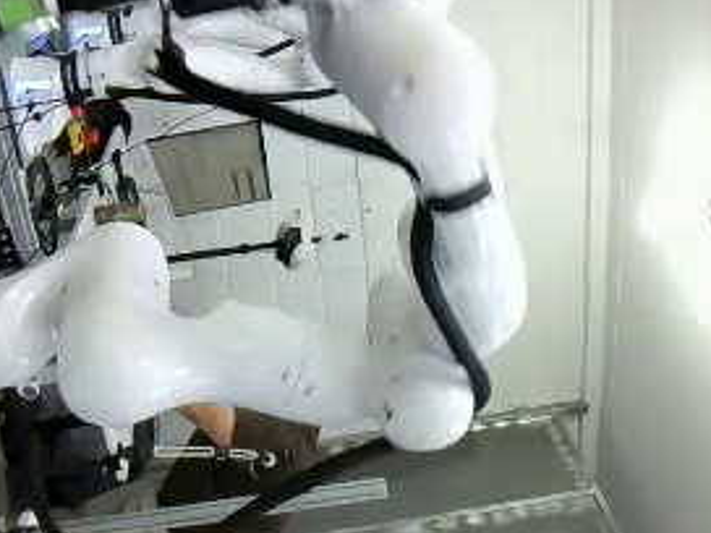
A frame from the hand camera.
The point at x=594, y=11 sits 4.0 metres from the camera.
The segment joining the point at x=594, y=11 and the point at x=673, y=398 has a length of 1.7 metres.
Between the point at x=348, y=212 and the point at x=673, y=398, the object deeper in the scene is the point at x=348, y=212.
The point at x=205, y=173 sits 3.2 metres from the camera.
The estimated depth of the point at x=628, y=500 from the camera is 4.0 metres.
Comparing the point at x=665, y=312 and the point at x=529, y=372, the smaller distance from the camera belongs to the point at x=665, y=312.
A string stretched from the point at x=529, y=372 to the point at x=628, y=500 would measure 0.8 metres.
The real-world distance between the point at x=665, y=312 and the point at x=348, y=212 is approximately 1.4 metres.
